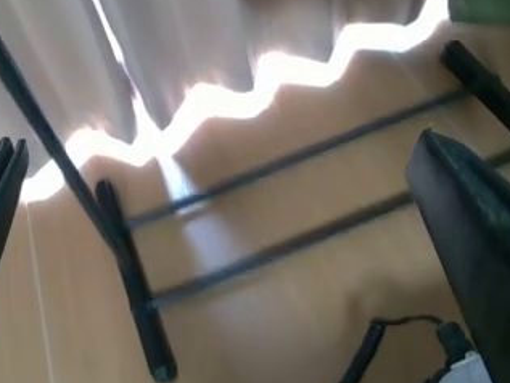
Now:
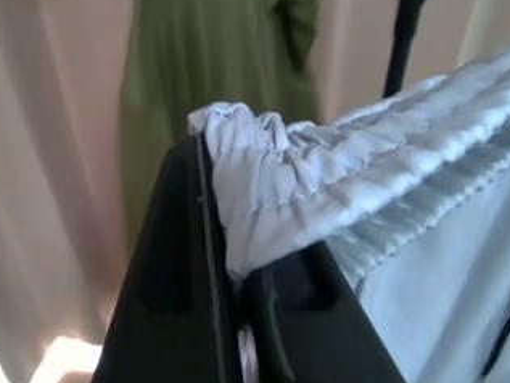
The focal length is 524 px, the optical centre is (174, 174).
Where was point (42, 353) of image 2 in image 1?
[183, 94]
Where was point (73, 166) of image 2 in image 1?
out of view
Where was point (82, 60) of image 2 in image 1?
out of view
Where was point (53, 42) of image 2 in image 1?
out of view
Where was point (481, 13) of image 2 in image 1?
out of view
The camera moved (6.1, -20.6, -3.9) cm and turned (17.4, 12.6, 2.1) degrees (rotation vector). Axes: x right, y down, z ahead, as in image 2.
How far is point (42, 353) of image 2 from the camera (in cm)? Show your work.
In image 1: (183, 94)
Lens distortion: small
Without the rotation = (183, 94) rotated by (-17.4, -12.6, -2.1) degrees = (65, 257)
Disparity in y = 257 - 353 = -96 px
Pixels from centre = 257 - 174 = 83 px
Depth = (focal length * move down - pixels from centre * move ahead) / disparity = (524 * (-20.6) - 83 * (-3.9)) / (-96) = (-10794.4 - (-323.7)) / (-96) = -10470.7 / (-96) = 109.1 cm
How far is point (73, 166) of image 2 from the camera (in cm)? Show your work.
In image 1: out of view, so can't triangulate
Estimated depth ≈ 82.2 cm
